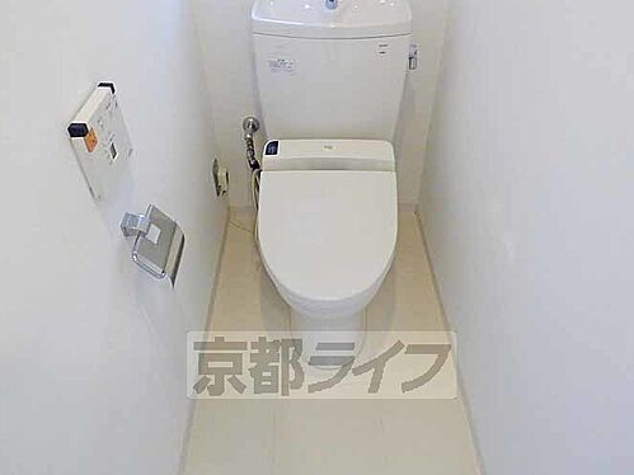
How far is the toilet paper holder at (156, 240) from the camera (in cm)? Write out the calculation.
Edge pixels: (154, 205), (154, 278)
Physical span ≈ 14.5 cm
Span in pixels = 278 - 205 = 73 px
Focal length ≈ 440 px
Depth = focal length × physical span / span in pixels = 440 × 14.5 / 73 = 87.4 cm
